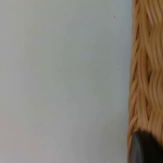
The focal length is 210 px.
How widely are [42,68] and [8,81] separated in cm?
3.6

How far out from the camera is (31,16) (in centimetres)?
21.3

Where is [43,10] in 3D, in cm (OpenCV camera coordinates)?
(-3.9, -7.4, 21.8)

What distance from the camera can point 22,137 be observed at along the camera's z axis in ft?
0.65

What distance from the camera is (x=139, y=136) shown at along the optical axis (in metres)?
0.11

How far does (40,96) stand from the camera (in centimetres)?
21.0

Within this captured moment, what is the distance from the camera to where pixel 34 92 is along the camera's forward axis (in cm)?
20.8

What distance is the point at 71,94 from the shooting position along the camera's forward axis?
0.725 feet

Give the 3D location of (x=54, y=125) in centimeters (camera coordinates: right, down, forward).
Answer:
(-2.8, 4.6, 21.4)

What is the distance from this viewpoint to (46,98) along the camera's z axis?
213 mm

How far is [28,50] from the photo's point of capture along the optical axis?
0.685 feet

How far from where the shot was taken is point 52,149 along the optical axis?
8.29 inches

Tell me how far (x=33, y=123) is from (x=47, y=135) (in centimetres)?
2.0

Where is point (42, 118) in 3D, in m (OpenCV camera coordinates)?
(-0.040, 0.038, 0.209)

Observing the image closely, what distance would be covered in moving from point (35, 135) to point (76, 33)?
0.11 meters

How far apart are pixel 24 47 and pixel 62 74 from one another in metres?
0.05

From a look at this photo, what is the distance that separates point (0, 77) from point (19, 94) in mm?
23

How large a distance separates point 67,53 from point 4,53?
0.06 m
